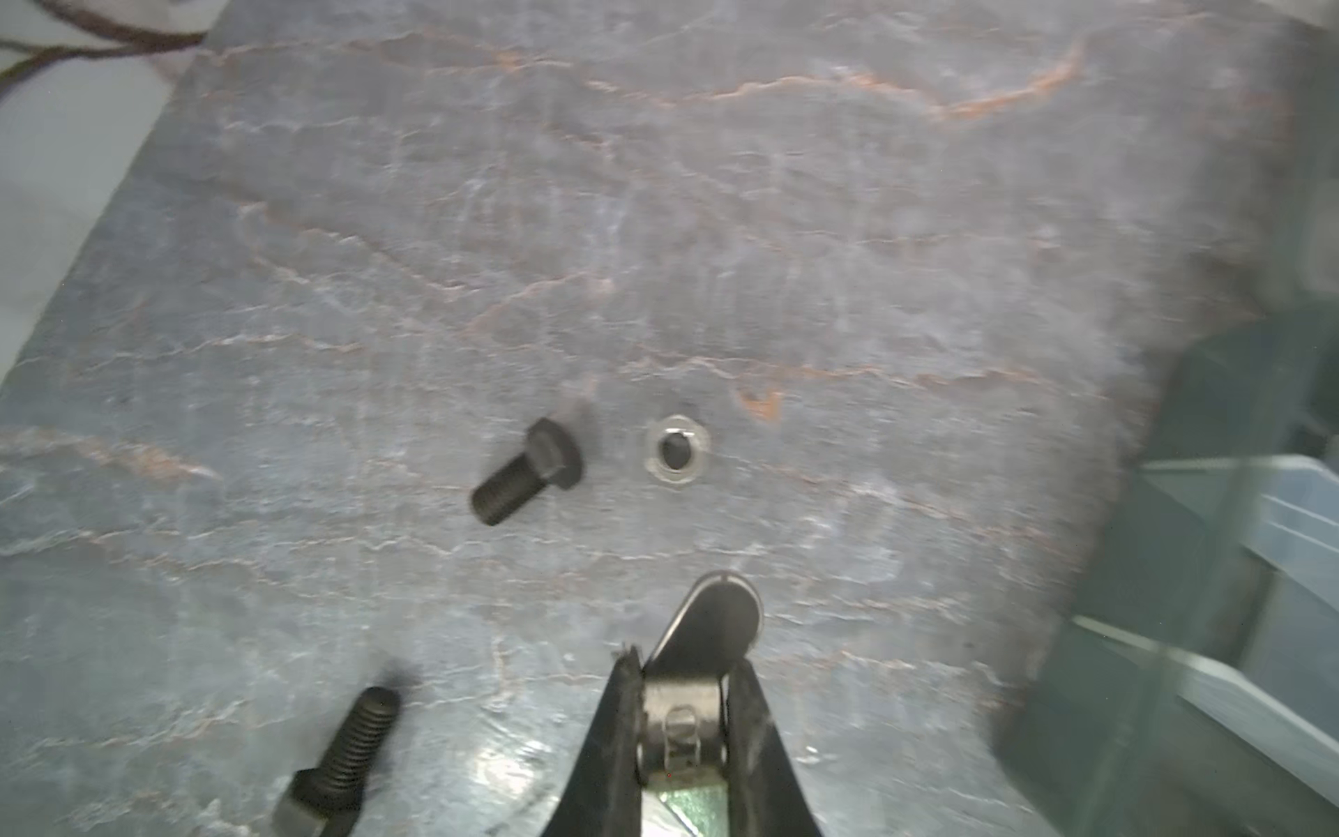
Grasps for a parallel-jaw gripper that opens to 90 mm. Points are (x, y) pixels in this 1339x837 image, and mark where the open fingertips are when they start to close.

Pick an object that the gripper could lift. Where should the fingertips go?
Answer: [[623, 430], [728, 469]]

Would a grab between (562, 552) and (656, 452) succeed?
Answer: No

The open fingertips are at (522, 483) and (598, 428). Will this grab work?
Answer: Yes

